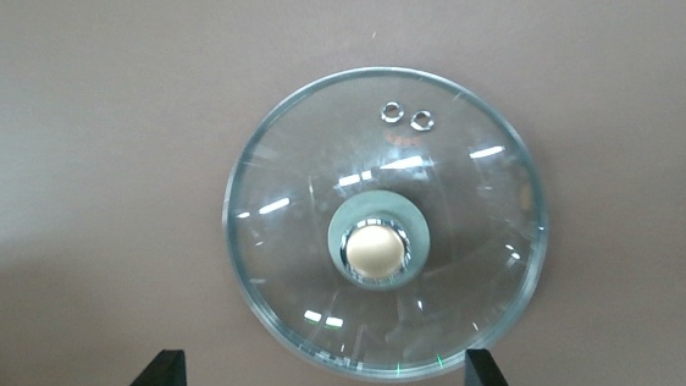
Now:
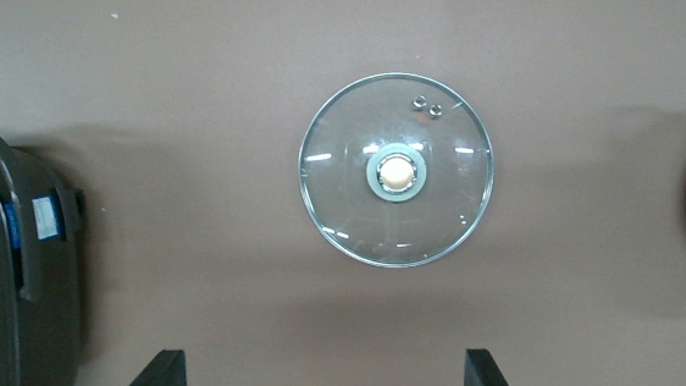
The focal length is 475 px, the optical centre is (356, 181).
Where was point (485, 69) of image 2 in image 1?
[492, 27]
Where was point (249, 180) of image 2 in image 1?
[165, 287]
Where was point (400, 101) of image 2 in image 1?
[362, 118]
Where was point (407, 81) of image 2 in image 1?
[364, 80]
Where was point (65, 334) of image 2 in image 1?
out of view
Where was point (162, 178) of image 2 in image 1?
[45, 309]
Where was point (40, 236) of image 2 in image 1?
out of view
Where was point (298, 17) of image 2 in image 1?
[167, 20]
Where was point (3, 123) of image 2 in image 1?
out of view
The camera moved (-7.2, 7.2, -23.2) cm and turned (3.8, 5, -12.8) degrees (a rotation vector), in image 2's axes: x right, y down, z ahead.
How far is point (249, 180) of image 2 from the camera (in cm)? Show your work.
Same point in image 1: (165, 287)
Lens distortion: small
Corrected for the turn = (165, 287) rotated by (-3.8, -5, 12.8) degrees = (88, 273)
Shift in x = 88 − 249 = -161 px
Pixels from centre = 88 − 356 = -268 px
Depth = (focal length × move right − pixels from centre × move ahead) / shift = (475 × (-7.2) − (-268) × (-23.2)) / (-161) = (-3420 − 6217.6) / (-161) = -9637.6 / (-161) = 59.9 cm
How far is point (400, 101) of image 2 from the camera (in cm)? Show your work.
Same point in image 1: (362, 118)
Lens distortion: small
Corrected for the turn = (362, 118) rotated by (-3.8, -5, 12.8) degrees = (331, 148)
Shift in x = 331 − 400 = -69 px
Pixels from centre = 331 − 356 = -25 px
Depth = (focal length × move right − pixels from centre × move ahead) / shift = (475 × (-7.2) − (-25) × (-23.2)) / (-69) = (-3420 − 580) / (-69) = -4000 / (-69) = 58.0 cm
